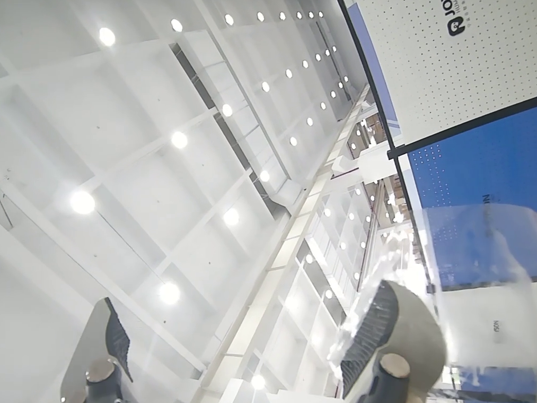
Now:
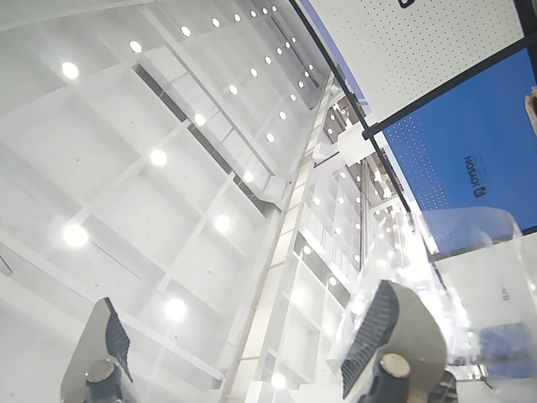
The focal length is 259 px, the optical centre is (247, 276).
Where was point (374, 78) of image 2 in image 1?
[409, 100]
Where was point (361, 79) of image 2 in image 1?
[396, 99]
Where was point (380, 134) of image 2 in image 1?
[405, 157]
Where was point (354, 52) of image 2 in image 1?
[394, 70]
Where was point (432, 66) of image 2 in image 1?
[469, 99]
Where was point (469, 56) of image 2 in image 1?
[508, 96]
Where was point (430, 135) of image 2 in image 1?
[454, 167]
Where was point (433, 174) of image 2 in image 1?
[449, 206]
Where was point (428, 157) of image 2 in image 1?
[447, 188]
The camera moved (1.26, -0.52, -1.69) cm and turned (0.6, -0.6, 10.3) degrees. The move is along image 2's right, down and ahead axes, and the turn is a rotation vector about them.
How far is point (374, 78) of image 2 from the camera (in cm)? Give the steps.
Match in image 1: (409, 100)
Lens distortion: too large to triangulate
Estimated depth ~ 162.4 cm
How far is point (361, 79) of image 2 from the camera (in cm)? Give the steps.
Match in image 1: (396, 99)
Lens distortion: too large to triangulate
Estimated depth ~ 165.5 cm
